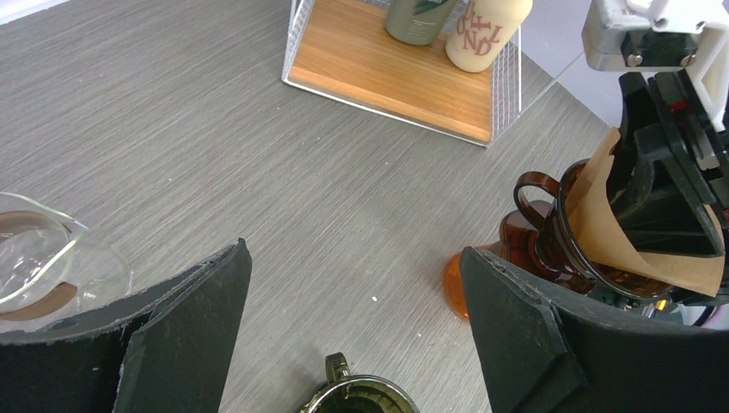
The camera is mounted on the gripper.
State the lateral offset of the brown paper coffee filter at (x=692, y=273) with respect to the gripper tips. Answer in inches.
Right by 7.9 in
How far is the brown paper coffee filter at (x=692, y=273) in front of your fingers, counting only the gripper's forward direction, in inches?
1.2 in
